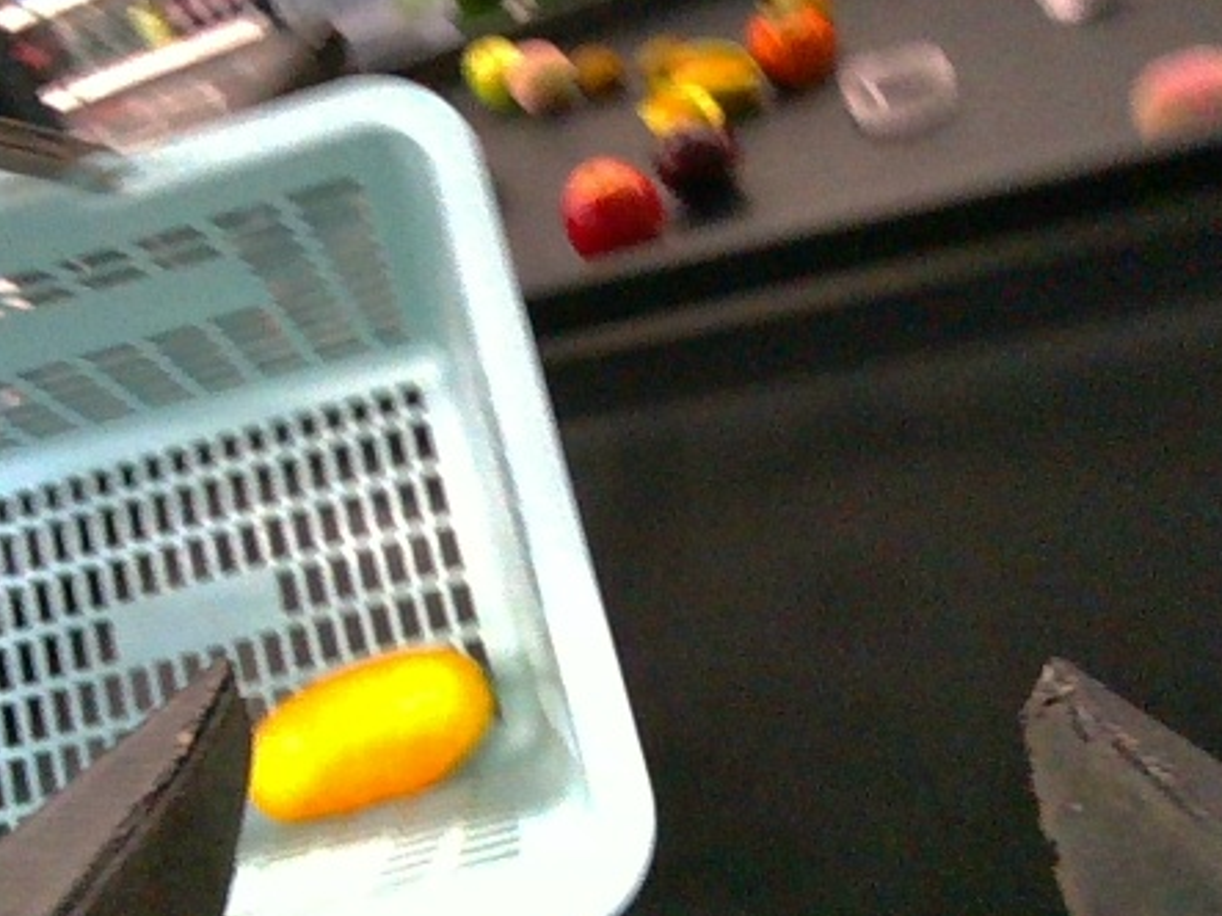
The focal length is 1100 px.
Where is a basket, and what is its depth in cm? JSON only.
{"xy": [208, 412], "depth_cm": 56.4}
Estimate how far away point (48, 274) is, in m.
0.425
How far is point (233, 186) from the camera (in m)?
0.401
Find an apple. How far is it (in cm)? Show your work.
Position in the image: (613, 208)
Edges: (564, 215), (654, 190)
Span in pixels = √((654 − 564)² + (215 − 190)²) = 93 px
Real span ≈ 8.4 cm
Depth = focal length × real span / span in pixels = 1100 × 8.4 / 93 = 99.4 cm
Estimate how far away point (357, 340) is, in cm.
54.0
